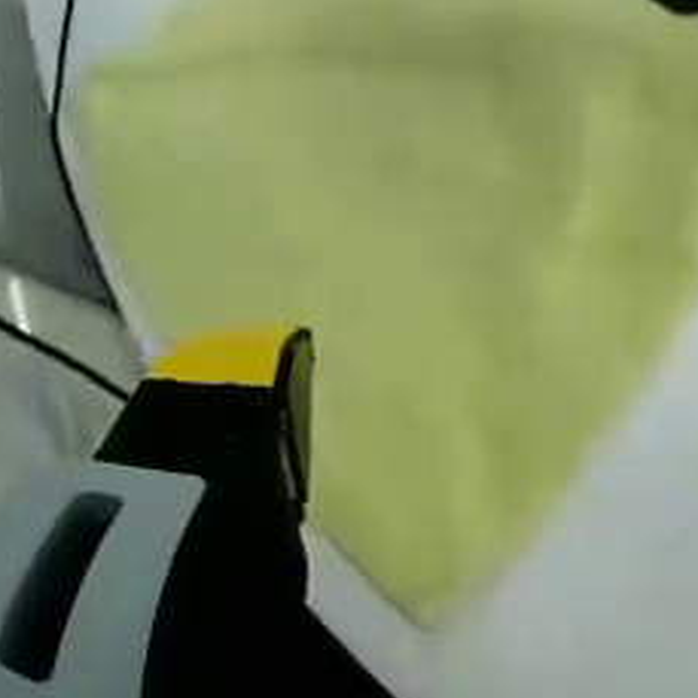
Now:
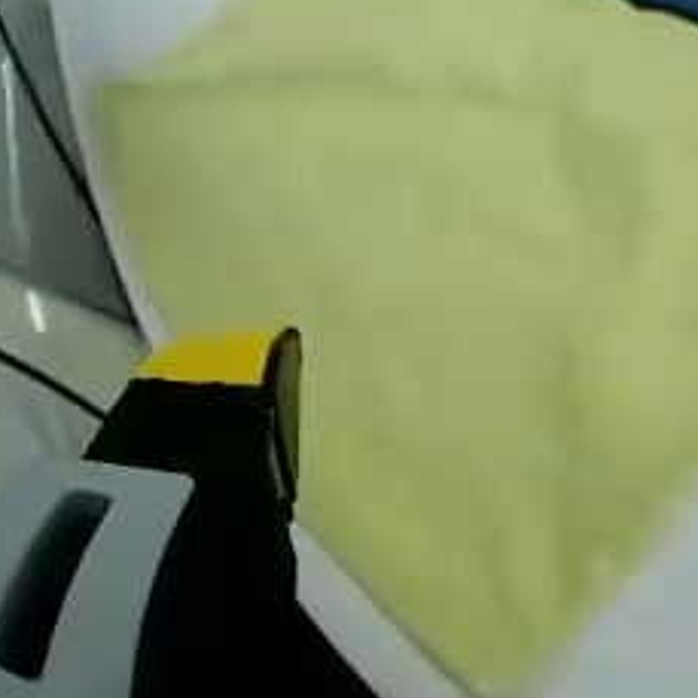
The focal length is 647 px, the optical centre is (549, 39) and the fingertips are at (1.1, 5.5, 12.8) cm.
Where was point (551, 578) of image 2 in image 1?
[485, 504]
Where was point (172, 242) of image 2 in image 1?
[146, 221]
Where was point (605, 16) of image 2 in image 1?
out of view
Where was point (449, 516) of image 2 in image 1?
[393, 451]
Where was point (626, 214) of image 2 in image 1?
[558, 159]
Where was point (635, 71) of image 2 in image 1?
[570, 30]
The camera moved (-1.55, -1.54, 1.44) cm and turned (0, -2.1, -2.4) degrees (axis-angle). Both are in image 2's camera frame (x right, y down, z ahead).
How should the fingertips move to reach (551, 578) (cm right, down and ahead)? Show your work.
In image 1: (485, 504)
Lens distortion: too large to triangulate
Estimated depth ≈ 11.7 cm
Right of the camera ≈ 0.0 cm
Down from the camera ≈ 13.1 cm
Offset = (right, down, depth) − fingertips = (0.0, 13.1, 11.7) − (1.1, 5.5, 12.8) = (-1.1, 7.6, -1.1) cm
Between the fingers? no
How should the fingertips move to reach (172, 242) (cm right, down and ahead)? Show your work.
In image 1: (146, 221)
Lens distortion: too large to triangulate
Estimated depth ≈ 22.7 cm
Right of the camera ≈ -15.7 cm
Down from the camera ≈ 8.5 cm
Offset = (right, down, depth) − fingertips = (-15.7, 8.5, 22.7) − (1.1, 5.5, 12.8) = (-16.8, 3.0, 9.9) cm
Between the fingers? no
